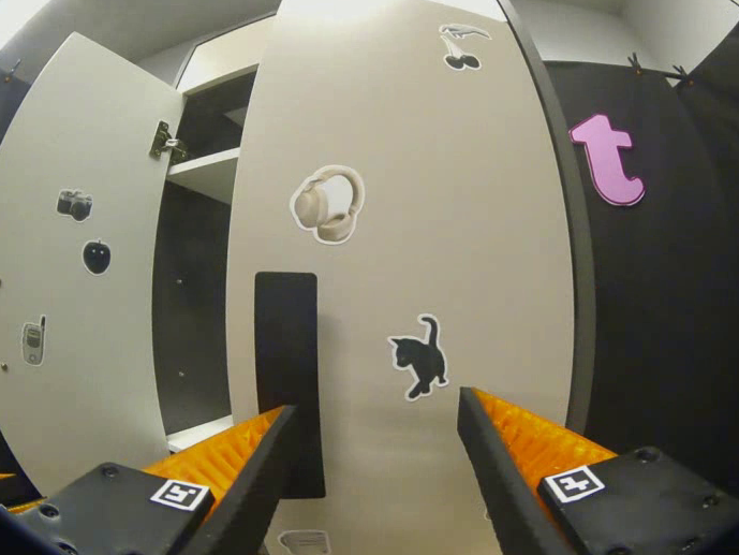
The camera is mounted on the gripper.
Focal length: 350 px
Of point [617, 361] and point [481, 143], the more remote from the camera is point [617, 361].
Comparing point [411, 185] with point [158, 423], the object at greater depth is point [158, 423].
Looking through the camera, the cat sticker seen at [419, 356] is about 221 millimetres away.
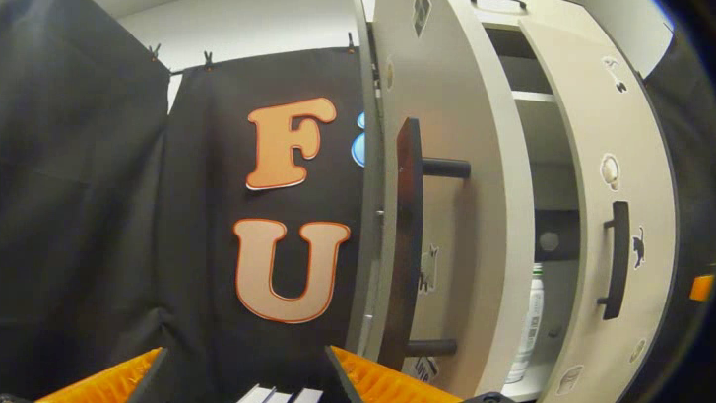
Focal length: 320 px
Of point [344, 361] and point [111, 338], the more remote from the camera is point [111, 338].
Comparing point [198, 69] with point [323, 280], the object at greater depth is point [198, 69].
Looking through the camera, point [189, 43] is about 1296 millimetres away.
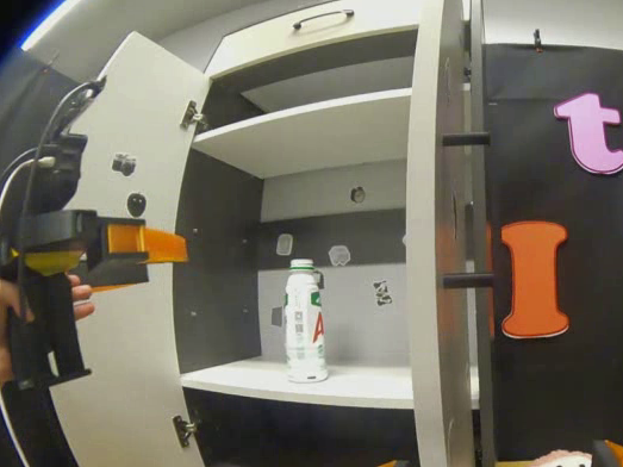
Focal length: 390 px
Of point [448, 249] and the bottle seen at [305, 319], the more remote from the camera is the bottle seen at [305, 319].
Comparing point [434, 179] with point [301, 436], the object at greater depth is point [301, 436].
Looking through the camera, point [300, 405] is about 797 millimetres away.
